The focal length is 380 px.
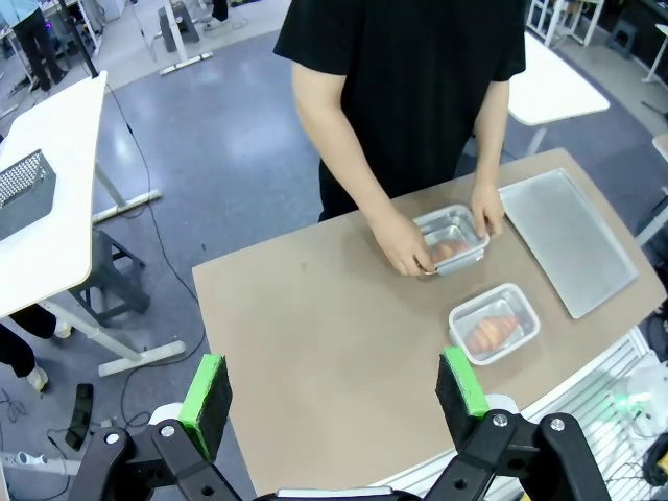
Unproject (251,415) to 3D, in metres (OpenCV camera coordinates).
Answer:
(-0.168, 0.324, 0.710)

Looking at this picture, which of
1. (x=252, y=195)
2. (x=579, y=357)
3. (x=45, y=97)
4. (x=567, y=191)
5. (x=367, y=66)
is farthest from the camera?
(x=45, y=97)

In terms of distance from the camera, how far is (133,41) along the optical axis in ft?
11.120

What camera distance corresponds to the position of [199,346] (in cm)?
168.5

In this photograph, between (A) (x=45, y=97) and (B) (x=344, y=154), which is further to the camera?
(A) (x=45, y=97)

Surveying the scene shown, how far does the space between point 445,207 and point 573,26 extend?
13.480 ft

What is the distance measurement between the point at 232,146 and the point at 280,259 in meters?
1.695

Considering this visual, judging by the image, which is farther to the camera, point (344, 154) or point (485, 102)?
point (485, 102)

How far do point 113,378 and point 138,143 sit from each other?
167.3cm

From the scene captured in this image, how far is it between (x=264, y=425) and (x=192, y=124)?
2350 millimetres

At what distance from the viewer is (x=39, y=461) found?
882 mm

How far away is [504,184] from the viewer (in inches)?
38.95

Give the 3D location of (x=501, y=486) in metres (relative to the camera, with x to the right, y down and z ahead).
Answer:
(0.400, 0.550, 0.722)

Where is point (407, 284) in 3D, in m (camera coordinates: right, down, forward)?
(0.167, 0.064, 0.846)

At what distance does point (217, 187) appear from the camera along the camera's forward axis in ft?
7.070

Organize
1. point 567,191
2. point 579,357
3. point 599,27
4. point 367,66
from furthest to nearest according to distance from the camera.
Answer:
point 599,27 → point 567,191 → point 579,357 → point 367,66

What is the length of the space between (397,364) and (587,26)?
5278 mm

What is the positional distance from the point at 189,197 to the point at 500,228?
1833 mm

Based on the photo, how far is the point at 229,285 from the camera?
85.4cm

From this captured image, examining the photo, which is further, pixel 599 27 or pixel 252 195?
pixel 599 27

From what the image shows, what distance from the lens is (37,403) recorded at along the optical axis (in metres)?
1.497

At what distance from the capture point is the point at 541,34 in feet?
10.214

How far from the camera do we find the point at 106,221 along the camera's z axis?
2.079m
